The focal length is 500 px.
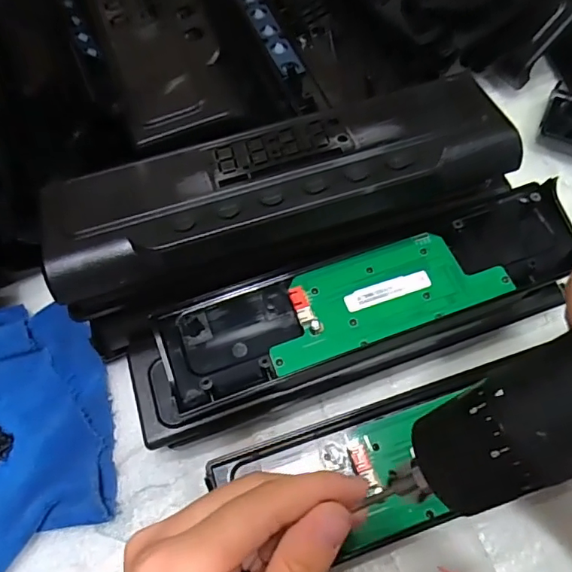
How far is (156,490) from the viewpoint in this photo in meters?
0.272

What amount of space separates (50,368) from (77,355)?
0.055 ft

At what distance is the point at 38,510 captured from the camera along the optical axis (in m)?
0.261

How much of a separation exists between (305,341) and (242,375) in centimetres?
3.8

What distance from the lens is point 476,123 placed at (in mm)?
261

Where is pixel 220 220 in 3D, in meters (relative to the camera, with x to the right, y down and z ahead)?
(-0.031, -0.031, 0.241)

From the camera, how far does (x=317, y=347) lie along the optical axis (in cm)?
26.5

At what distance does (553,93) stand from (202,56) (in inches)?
10.80

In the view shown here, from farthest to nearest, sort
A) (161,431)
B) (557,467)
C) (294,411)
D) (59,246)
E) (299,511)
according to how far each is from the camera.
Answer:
(294,411), (161,431), (59,246), (299,511), (557,467)

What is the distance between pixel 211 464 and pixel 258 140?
177mm

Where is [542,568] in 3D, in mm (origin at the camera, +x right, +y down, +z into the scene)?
(127, 140, 250)

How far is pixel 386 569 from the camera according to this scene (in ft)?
0.825

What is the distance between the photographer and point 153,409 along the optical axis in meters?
0.265

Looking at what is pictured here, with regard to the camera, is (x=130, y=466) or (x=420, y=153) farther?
(x=130, y=466)

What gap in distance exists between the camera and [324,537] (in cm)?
18.4

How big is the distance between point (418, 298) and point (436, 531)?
4.74 inches

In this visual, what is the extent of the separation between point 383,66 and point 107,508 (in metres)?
0.317

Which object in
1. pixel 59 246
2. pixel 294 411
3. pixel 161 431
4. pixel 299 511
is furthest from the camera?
pixel 294 411

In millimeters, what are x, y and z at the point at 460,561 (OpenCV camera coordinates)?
(87, 138, 252)

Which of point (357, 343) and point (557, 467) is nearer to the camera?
point (557, 467)

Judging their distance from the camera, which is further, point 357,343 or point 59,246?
point 357,343

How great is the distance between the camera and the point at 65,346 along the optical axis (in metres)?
0.308

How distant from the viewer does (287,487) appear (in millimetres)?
187
